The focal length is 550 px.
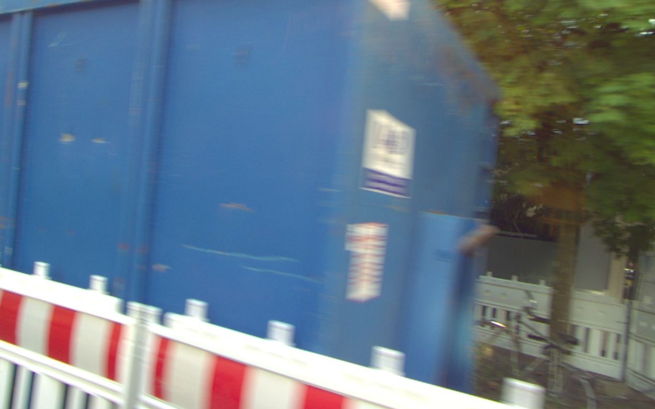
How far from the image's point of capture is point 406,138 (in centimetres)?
244

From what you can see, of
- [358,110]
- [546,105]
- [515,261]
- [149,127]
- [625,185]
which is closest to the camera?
[358,110]

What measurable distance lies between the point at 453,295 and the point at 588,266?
7820mm

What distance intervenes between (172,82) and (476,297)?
2.04 meters

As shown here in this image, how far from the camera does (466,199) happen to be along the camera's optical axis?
3.54 meters

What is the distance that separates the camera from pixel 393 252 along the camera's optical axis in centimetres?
250

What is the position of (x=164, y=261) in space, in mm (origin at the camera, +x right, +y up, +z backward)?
(-711, -241, -2310)

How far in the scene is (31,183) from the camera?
2.76m

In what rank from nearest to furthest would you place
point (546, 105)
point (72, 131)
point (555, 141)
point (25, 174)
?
point (72, 131) < point (25, 174) < point (546, 105) < point (555, 141)

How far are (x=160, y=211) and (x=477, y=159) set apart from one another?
2.16 m

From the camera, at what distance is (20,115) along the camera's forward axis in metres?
2.76

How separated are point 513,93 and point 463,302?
164 centimetres

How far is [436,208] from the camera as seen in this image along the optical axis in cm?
295

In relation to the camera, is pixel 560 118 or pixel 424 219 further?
pixel 560 118

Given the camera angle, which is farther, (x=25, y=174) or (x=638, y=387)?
(x=638, y=387)

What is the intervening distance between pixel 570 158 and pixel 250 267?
3.65 metres

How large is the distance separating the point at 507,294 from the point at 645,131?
4950 mm

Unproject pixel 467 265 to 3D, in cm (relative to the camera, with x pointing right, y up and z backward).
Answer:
(77, -33, -320)

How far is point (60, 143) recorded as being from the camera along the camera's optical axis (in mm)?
2692

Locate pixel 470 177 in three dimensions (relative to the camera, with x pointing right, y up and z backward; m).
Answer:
(0.88, 0.16, -3.58)

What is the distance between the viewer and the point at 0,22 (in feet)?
9.62

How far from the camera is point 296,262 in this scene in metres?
2.04
